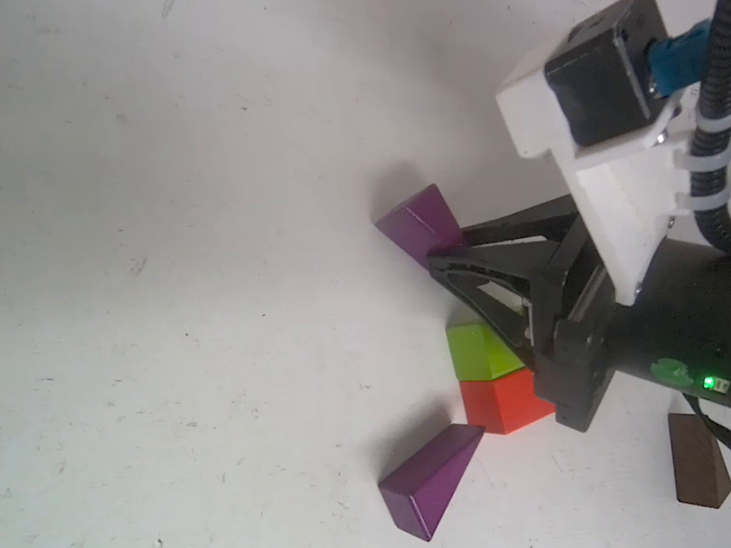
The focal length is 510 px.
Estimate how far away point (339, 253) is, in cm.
26.9
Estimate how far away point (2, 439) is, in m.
0.192
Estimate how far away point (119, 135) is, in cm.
22.1
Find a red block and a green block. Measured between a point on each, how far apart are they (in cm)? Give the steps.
Red block: at (505, 407), depth ~ 27.8 cm
Green block: at (484, 359), depth ~ 27.7 cm
Difference in the image plane ~ 2.7 cm
Depth difference = 27.8 - 27.7 = 0.1 cm
Straight-line distance = sqrt(difference in the image plane**2 + depth difference**2) = sqrt(2.7**2 + 0.1**2) = 2.7 cm
